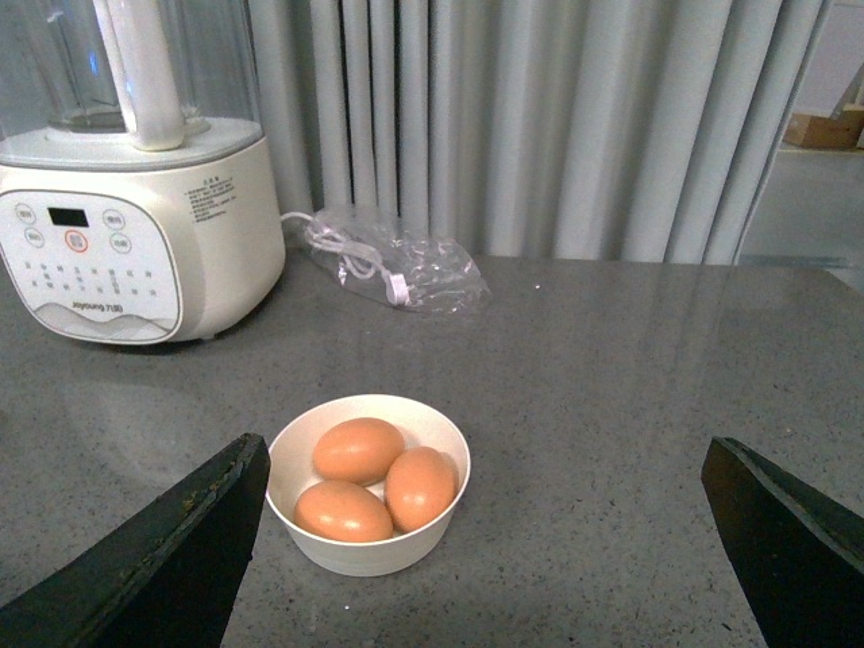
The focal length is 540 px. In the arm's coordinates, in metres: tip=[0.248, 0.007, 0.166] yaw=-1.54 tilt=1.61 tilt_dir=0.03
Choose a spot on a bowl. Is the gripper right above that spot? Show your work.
Bowl: at (363, 551)
Where the gripper would land: below the picture
Gap right in the picture ≈ -0.045 m
Gap up in the picture ≈ 0.110 m
Picture right, in the arm's axes = (cos(yaw), sin(yaw)) = (cos(-1.54), sin(-1.54)) = (0.031, -1.000)
Picture up, in the arm's axes = (-sin(yaw), cos(yaw)) = (1.000, 0.031)
Move = gap right × picture right + gap up × picture up = -0.045 × (0.031, -1.000) + 0.110 × (1.000, 0.031) = (0.109, 0.048) m
New position = tip + move = (0.248, 0.007) + (0.109, 0.048) = (0.357, 0.055) m
Distance to move = √(0.109² + 0.048²) = 0.119 m
Lined up (within 0.02 m)? 0.119 ≥ 0.02, so no
